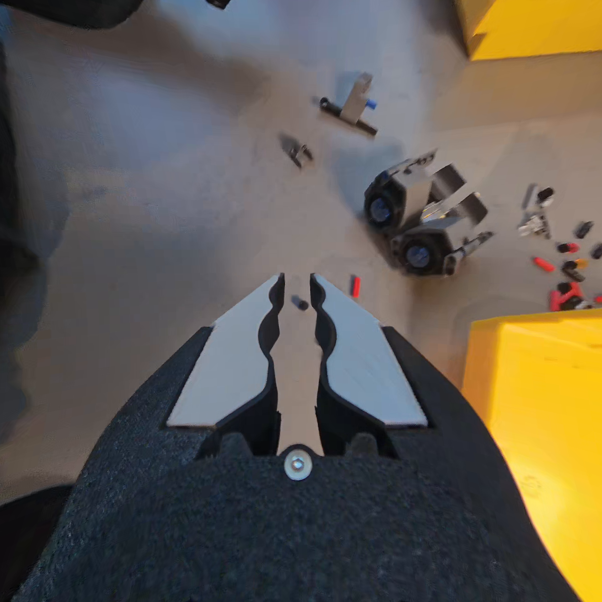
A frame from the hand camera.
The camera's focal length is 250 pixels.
The distance from the camera to pixel (66,282) is 19.1 cm.
The actual distance between the red pin at (355,286) and the tiny black pin at (299,303) is close to 4.5 cm.
From the look of it, the tiny black pin at (299,303) is 19.6 cm from the camera.
distance from pixel (242,310) to pixel (66,282) is roughly 17.7 cm
Seen from the camera, the red pin at (355,286) lies at a depth of 19.6 cm.
From the look of it, pixel (256,149) is 21.4 cm from the camera.
